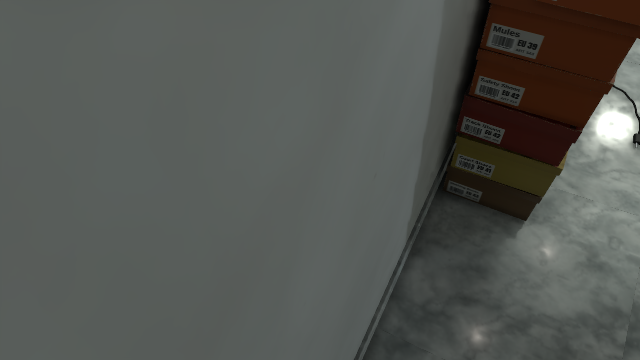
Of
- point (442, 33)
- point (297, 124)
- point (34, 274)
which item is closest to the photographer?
point (34, 274)

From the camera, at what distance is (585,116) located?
3.279 ft

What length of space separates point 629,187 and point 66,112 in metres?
1.595

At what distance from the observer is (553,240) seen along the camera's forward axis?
1343 mm

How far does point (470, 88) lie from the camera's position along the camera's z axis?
42.60 inches

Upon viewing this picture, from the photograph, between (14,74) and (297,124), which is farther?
(297,124)

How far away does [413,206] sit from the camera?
1131 mm

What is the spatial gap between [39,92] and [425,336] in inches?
48.10

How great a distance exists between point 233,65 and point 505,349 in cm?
119.2

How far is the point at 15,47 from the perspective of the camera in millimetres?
129

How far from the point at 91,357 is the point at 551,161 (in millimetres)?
1137

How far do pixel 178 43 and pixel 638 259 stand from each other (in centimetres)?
145.5

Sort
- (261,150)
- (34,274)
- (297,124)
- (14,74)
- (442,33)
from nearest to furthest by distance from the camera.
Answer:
(14,74) → (34,274) → (261,150) → (297,124) → (442,33)

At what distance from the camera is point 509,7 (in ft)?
2.892

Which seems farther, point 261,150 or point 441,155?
point 441,155

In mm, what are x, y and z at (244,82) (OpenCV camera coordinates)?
(-38, -49, 243)

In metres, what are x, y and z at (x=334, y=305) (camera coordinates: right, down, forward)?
(0.020, 0.174, 0.675)

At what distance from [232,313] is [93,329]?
0.143 m

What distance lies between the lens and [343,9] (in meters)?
0.325

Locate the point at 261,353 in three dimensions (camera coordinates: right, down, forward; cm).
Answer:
(-5.3, 15.6, 43.7)

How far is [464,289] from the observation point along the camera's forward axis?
4.230 ft

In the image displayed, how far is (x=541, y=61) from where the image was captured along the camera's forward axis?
94.0 centimetres

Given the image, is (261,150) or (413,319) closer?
(261,150)
